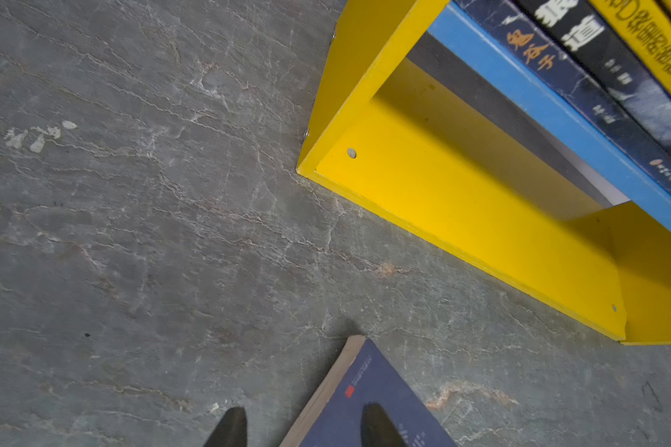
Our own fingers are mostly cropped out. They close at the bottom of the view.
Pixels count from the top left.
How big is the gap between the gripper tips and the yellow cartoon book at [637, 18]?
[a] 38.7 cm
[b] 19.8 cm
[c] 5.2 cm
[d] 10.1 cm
[b]

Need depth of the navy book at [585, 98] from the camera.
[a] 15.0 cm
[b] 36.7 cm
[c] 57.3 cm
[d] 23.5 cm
[a]

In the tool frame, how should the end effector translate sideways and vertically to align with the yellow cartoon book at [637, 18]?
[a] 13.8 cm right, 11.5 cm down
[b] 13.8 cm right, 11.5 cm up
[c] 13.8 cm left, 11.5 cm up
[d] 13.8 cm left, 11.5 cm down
[b]

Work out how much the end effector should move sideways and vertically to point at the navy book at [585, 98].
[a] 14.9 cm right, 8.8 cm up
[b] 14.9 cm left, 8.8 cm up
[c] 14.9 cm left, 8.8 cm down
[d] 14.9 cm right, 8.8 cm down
[a]

